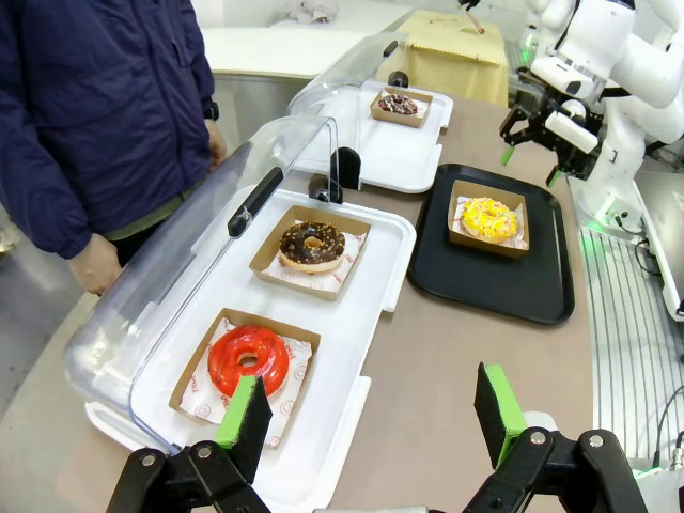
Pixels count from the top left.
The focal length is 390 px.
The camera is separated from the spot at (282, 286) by 20.6 in.
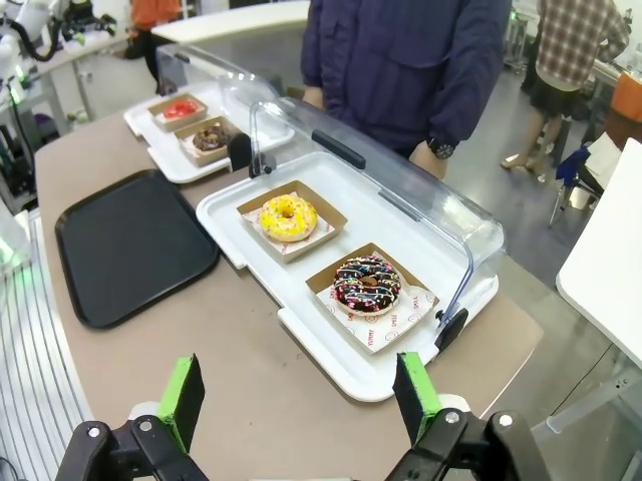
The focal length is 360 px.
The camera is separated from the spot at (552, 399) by 46.1 in.
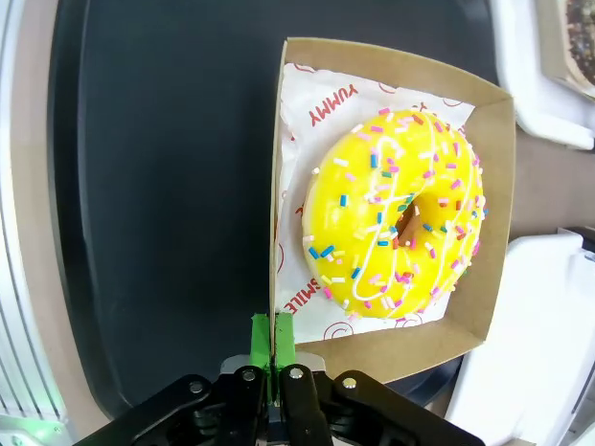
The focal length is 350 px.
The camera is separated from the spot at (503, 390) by 10.9 in.
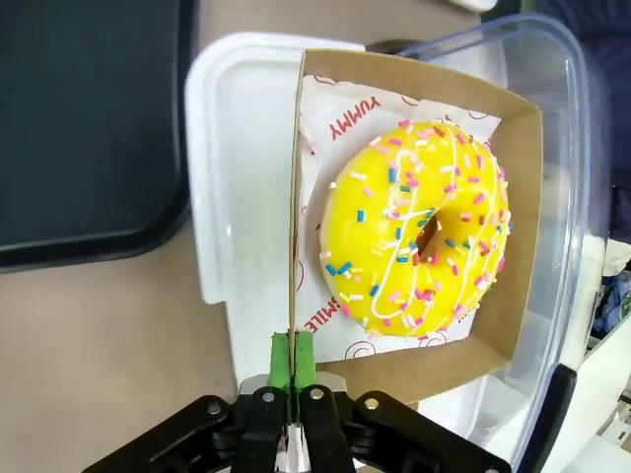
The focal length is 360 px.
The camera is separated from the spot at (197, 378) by 10.3 in.
